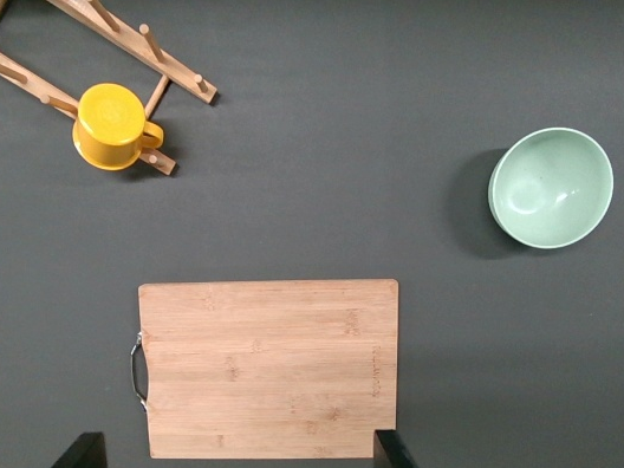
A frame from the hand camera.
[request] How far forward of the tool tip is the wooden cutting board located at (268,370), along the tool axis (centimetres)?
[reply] Around 42.8cm.
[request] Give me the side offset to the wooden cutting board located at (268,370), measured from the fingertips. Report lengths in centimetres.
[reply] 0.7cm right.
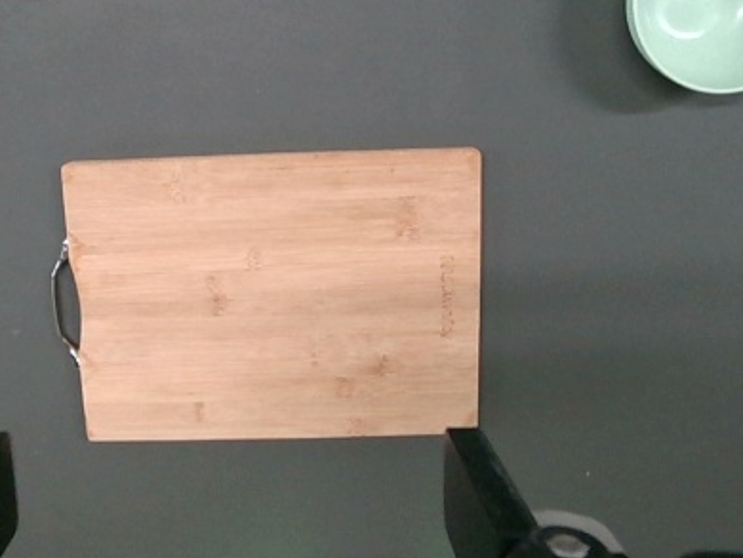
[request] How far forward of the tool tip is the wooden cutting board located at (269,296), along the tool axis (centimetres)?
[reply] Around 43.2cm.
